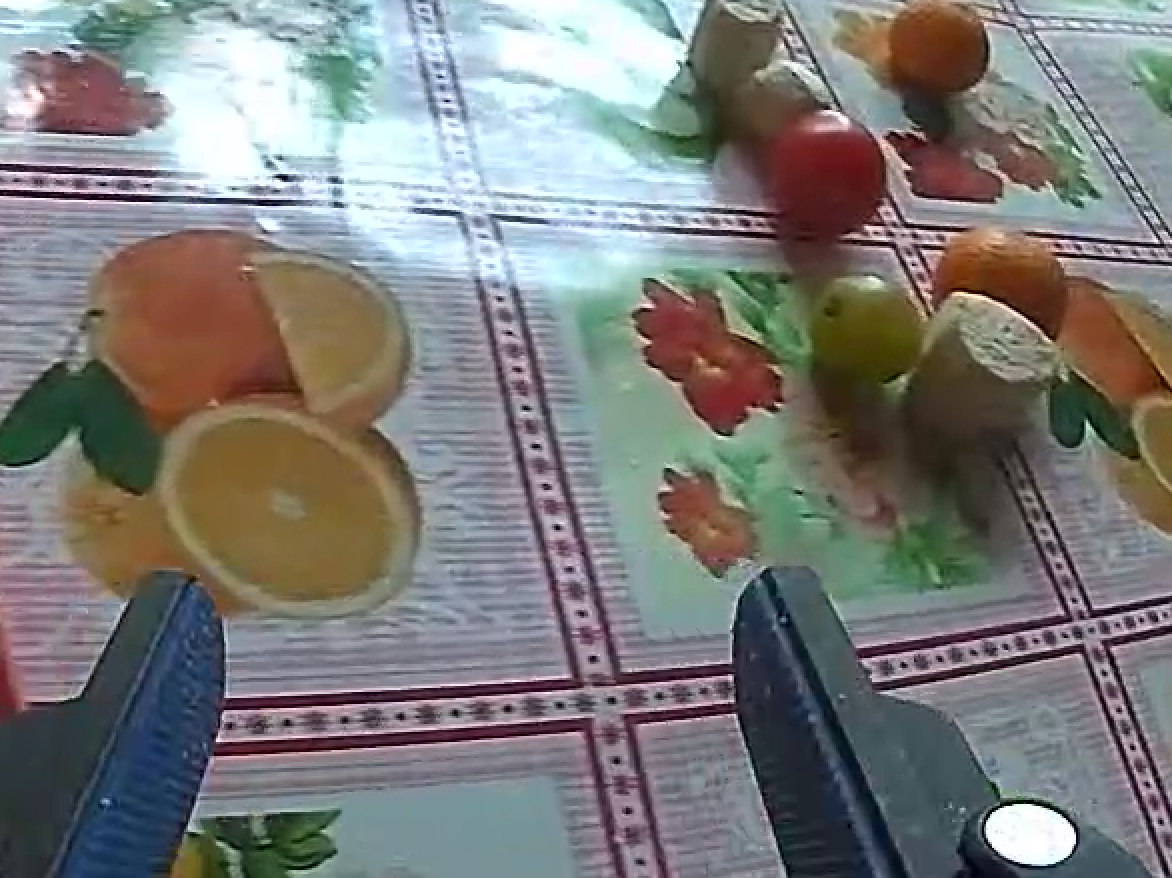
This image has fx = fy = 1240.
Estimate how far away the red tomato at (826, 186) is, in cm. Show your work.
Actual size ~ 3.2 cm
Endpoints: (826, 111), (826, 237)
Apparent size = 237 - 111 = 126 px
Depth = focal length * actual size / apparent size = 1240 * 3.2 / 126 = 31.5 cm
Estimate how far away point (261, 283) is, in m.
0.26
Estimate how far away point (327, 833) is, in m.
0.18
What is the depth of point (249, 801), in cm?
18.1
